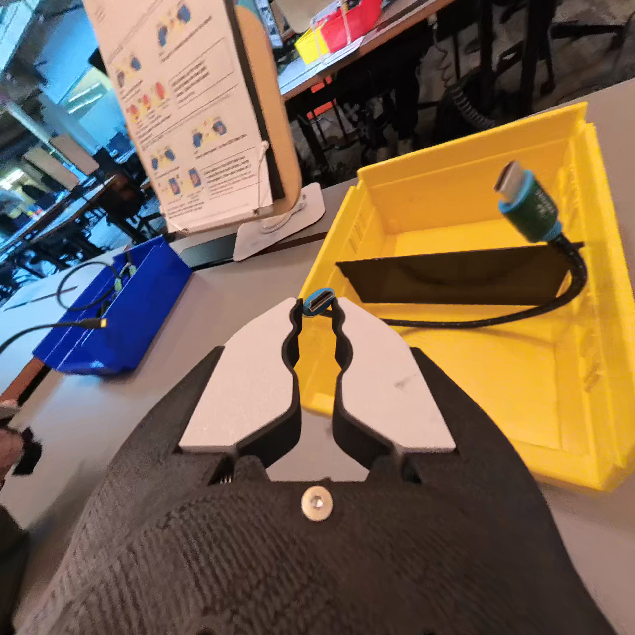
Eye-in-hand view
camera to the surface at 36,226 distance pls
I need it in m. Leave out the unit. 3.45
The surface at 22,31 is further than the surface at 480,326 by how much, in m? Leave out the unit. 4.05
For my depth test, please say which of the surface at 556,244 and the surface at 367,232 is the farther object. surface at 367,232
